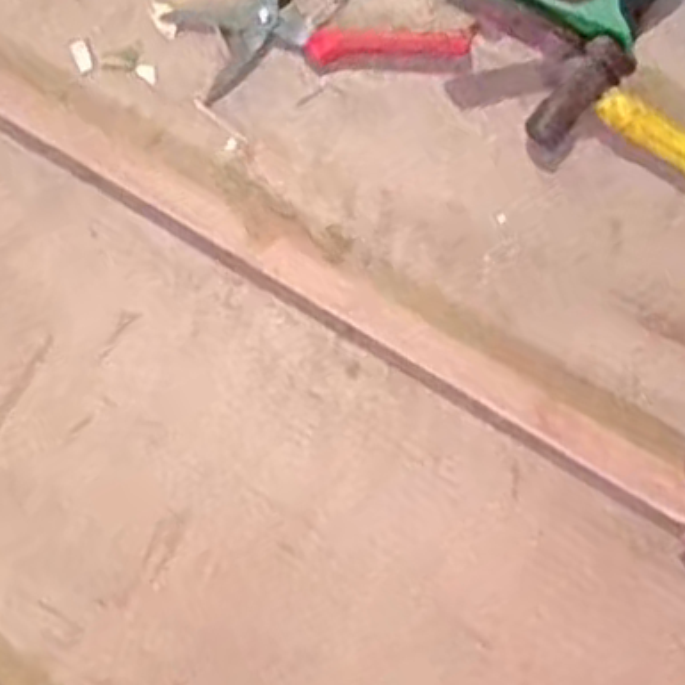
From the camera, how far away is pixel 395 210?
2.288 ft

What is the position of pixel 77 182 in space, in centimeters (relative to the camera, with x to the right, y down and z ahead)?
(-15.8, -9.6, 71.3)

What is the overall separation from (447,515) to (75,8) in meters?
0.39

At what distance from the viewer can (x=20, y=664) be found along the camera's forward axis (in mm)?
633

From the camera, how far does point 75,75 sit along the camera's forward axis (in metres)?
0.73

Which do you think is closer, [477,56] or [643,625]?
[643,625]

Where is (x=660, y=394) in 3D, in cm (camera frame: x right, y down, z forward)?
(17.6, 2.8, 65.2)

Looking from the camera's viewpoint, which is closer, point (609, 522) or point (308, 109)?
point (609, 522)

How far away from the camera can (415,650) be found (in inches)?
25.04

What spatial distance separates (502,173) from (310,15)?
0.526 feet

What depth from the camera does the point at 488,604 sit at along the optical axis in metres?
0.64

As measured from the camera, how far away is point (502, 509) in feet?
2.11

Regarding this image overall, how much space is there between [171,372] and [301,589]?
5.54 inches

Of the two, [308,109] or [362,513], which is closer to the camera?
[362,513]

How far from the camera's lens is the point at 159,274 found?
693 millimetres

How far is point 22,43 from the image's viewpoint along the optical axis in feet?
2.41

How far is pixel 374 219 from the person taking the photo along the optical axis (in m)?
0.70

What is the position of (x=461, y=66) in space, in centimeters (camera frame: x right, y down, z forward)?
(7.3, -17.0, 72.3)

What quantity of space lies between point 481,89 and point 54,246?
0.893 ft

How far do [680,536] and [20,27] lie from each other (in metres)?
0.49

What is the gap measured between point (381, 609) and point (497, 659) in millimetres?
66
